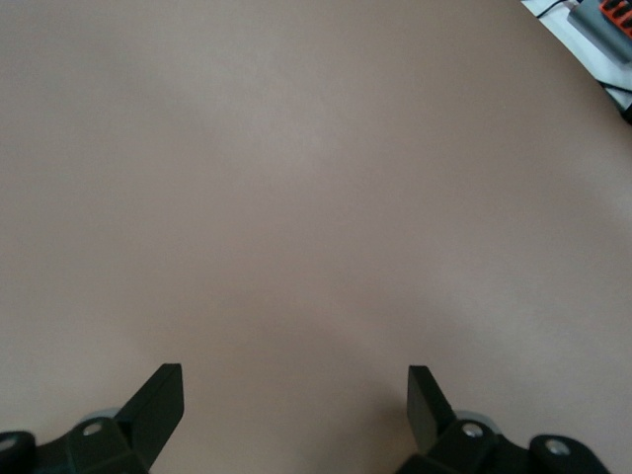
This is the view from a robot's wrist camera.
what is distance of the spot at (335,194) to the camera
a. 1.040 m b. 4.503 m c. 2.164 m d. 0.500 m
d
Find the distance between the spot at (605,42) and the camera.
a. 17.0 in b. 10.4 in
a
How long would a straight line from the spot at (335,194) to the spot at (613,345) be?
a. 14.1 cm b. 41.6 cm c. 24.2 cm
b
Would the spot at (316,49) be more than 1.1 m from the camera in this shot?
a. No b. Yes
a
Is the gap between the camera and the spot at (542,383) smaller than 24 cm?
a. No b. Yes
a
